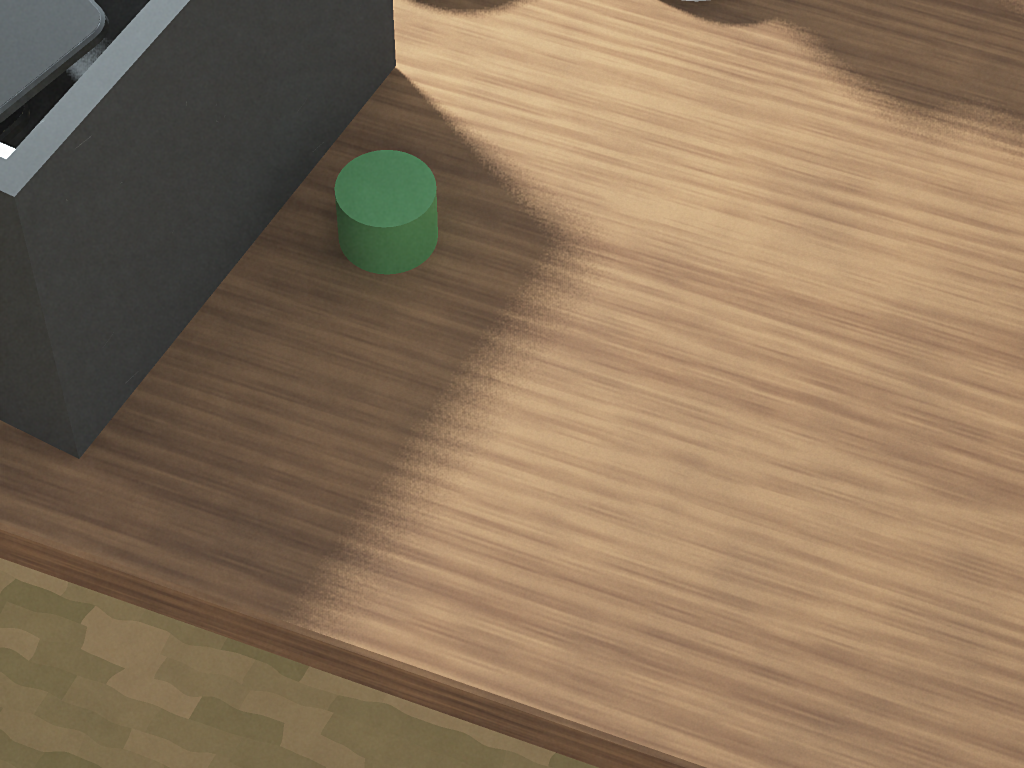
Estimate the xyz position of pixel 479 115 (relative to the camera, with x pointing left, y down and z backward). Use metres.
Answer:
(0.015, -0.126, -1.154)

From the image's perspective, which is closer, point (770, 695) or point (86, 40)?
point (770, 695)

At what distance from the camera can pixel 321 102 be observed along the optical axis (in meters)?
1.111

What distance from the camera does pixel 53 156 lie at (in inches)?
35.96

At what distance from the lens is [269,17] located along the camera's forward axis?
102.8cm

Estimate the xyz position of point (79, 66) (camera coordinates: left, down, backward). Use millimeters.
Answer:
(205, -150, -1166)

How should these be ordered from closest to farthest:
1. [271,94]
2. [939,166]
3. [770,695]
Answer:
[770,695] < [271,94] < [939,166]

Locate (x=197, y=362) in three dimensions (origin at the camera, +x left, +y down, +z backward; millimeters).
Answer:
(137, -9, -1069)

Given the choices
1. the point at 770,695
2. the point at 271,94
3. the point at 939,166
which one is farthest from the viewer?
the point at 939,166

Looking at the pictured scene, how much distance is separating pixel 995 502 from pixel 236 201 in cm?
35.0

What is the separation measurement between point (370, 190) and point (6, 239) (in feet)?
0.671

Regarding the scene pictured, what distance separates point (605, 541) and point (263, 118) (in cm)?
23.6

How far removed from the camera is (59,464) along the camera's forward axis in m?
1.037

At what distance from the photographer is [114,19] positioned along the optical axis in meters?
1.184

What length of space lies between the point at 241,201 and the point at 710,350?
215 mm

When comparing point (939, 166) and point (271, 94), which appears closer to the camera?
point (271, 94)

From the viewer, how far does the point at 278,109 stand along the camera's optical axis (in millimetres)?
1073

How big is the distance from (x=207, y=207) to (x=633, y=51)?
0.243 m

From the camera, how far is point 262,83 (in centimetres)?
104.8

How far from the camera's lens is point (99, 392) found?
40.51 inches

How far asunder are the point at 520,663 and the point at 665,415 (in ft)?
0.447

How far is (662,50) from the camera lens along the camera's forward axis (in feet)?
3.868

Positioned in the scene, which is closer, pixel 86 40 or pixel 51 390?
pixel 51 390
